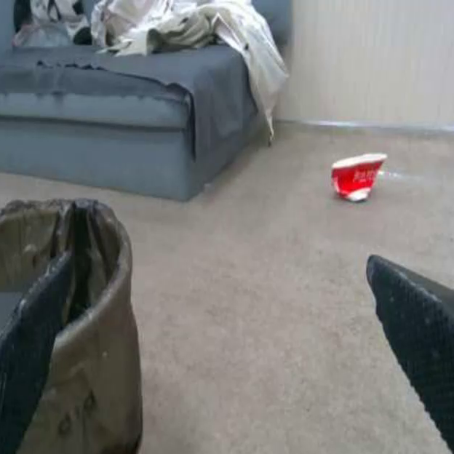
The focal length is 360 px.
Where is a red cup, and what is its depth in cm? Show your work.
Position in the image: (355, 173)
Opposite edges: (332, 177), (375, 177)
Apparent size = 375 − 332 = 43 px
Physical size ≈ 11.7 cm
Distance = focal length × physical size ÷ apparent size = 360 × 11.7 ÷ 43 = 98.0 cm
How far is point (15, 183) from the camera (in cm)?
132.6
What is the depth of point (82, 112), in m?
1.079
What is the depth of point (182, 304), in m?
0.709
